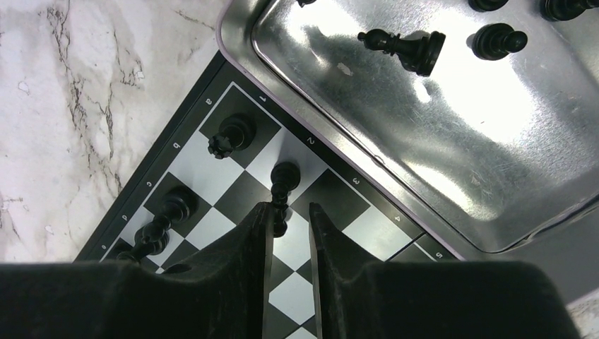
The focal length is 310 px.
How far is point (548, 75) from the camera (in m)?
0.144
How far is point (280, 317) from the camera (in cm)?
20.2
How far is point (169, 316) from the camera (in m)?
0.044
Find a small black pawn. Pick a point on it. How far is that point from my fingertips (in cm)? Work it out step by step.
Where the fingertips would meet: at (290, 210), depth ≈ 14.9 cm
Small black pawn: at (498, 42), depth ≈ 13.1 cm
Forward = object depth - fingertip depth = 13.1 - 14.9 = -1.8 cm
Right of the fingertips ≈ 9.0 cm
Down from the fingertips ≈ -7.5 cm
Distance = √(forward² + right² + down²) = √((-1.8)² + 9.0² + (-7.5)²) = 11.9 cm
